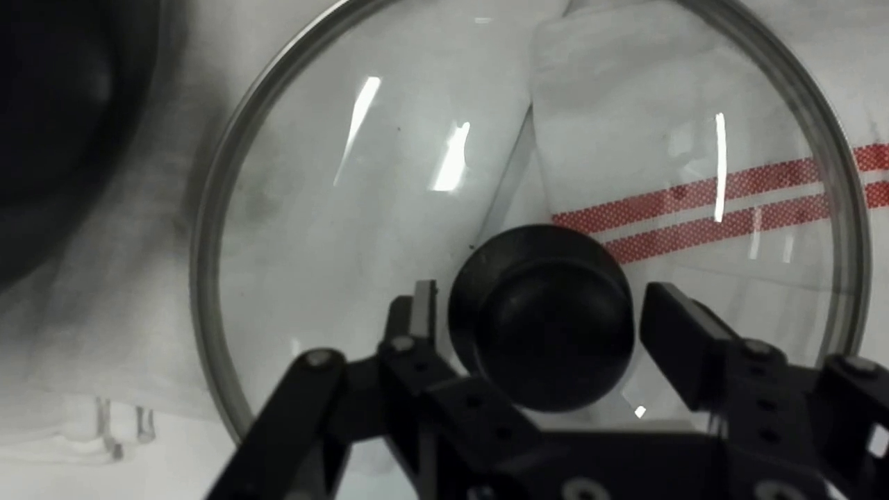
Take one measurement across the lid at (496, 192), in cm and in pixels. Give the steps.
Real size ≈ 24.4 cm
Edges: (198, 230), (848, 148)
Size in pixels = √((848 - 198)² + (230 - 148)²) = 655 px
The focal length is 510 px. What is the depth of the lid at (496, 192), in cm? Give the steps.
Depth = focal length × real size / size in pixels = 510 × 24.4 / 655 = 19.0 cm
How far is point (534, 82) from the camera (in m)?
0.19
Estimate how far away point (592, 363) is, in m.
0.15
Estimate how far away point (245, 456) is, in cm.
8.6
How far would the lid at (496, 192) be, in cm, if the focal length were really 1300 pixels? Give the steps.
Depth = focal length × real size / size in pixels = 1300 × 24.4 / 655 = 48.4 cm
